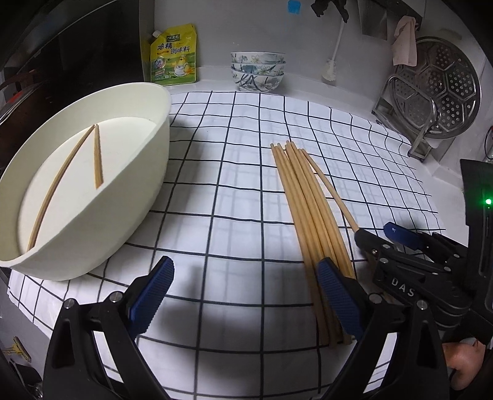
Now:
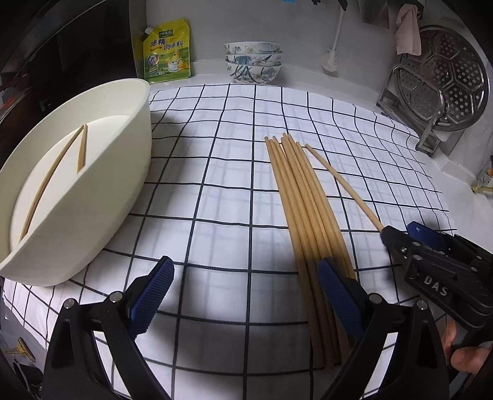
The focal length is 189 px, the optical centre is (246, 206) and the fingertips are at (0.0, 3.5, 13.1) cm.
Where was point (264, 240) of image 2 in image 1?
[274, 234]
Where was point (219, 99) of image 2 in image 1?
[226, 106]
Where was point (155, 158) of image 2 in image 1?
[171, 159]
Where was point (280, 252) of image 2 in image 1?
[288, 244]
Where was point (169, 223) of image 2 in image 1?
[189, 219]
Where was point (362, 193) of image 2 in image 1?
[357, 195]
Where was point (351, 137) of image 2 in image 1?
[347, 144]
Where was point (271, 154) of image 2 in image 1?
[276, 159]
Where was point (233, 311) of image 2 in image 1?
[250, 295]
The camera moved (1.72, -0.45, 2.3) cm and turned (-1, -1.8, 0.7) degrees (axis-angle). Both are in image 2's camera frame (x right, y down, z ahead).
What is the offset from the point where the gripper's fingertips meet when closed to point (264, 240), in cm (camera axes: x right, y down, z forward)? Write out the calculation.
Same point in image 1: (274, 234)
Lens distortion: small
Without the rotation = (274, 234) rotated by (1, 1.8, -0.7) degrees = (280, 230)
Shift in x = 280 - 264 = 16 px
Pixels from centre = 280 - 246 = 34 px
Depth = (focal length · move right - pixels from centre · move ahead) / shift = (189 · 1.72 - 34 · 2.3) / 16 = (325.08 - 78.2) / 16 = 246.88 / 16 = 15.4 cm
Right of the camera = (x - centre x) · depth / focal length = (264 - 246) · 15.4 / 189 = 1.5 cm
Down from the camera = (y - centre y) · depth / focal length = (240 - 206) · 15.4 / 189 = 2.8 cm
From the fingertips = (right, down, depth) - fingertips = (1.5, 2.8, 15.4) - (0.0, 3.5, 13.1) = (1.5, -0.7, 2.3) cm
Between the fingers? no
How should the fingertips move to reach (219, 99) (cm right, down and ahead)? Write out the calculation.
Same point in image 1: (226, 106)
Lens distortion: too large to triangulate
Estimated depth ≈ 27.8 cm
Right of the camera ≈ -4.5 cm
Down from the camera ≈ -17.9 cm
From the fingertips = (right, down, depth) - fingertips = (-4.5, -17.9, 27.8) - (0.0, 3.5, 13.1) = (-4.5, -21.4, 14.7) cm
Between the fingers? no
